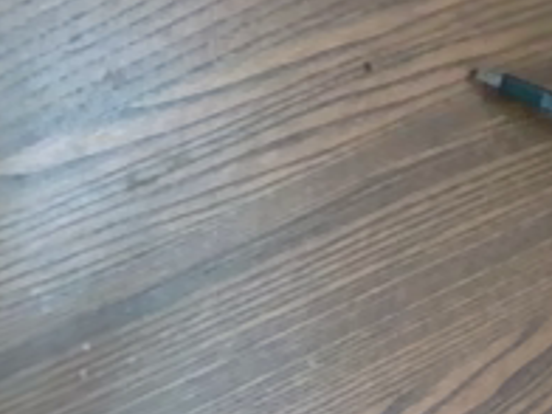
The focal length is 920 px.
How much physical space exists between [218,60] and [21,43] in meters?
0.085

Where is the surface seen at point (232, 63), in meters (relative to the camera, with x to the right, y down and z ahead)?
(-0.020, -0.063, 0.399)

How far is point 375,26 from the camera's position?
420mm

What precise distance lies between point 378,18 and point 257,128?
3.10 inches

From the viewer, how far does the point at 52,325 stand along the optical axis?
0.374 metres

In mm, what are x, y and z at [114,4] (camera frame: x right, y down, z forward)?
(-70, -87, 383)

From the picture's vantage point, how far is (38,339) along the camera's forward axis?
37.2cm

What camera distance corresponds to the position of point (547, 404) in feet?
1.452

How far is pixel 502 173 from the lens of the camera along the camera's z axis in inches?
17.25

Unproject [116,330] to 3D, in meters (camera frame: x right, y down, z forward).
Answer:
(-0.066, 0.050, 0.382)

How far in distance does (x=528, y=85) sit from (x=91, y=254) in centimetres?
22.0

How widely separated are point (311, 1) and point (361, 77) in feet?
0.136

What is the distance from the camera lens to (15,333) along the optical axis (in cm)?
36.9

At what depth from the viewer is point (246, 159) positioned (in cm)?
40.0

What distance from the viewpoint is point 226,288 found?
0.397 m

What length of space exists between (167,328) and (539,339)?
0.577 feet

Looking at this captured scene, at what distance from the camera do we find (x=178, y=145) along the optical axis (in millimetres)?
391

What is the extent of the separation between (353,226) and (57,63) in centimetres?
14.8
